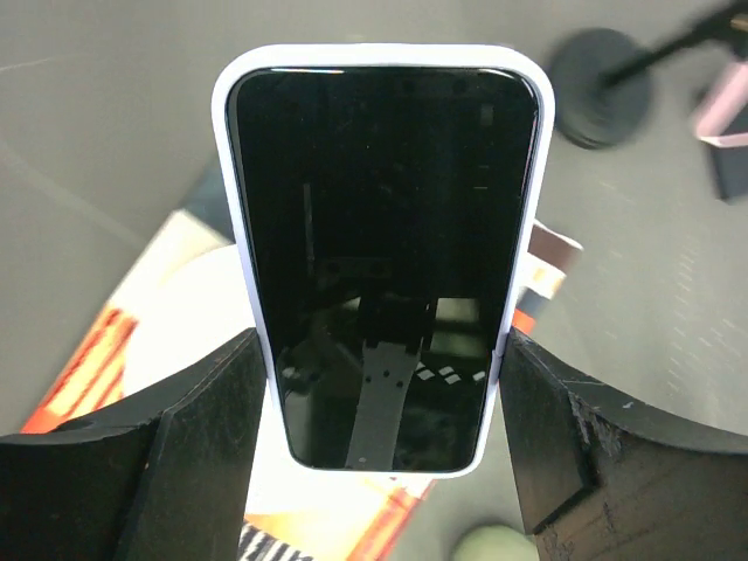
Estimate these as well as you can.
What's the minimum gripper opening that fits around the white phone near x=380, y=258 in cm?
Roughly 7 cm.
